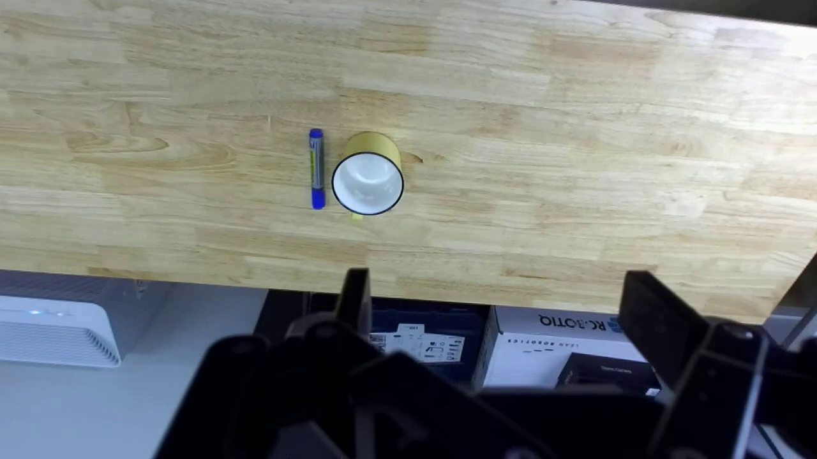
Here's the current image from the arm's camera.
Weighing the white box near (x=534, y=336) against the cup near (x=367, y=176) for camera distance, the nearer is the cup.
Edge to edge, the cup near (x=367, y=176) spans 9.6 cm.
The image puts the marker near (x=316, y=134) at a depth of 65.8 cm.
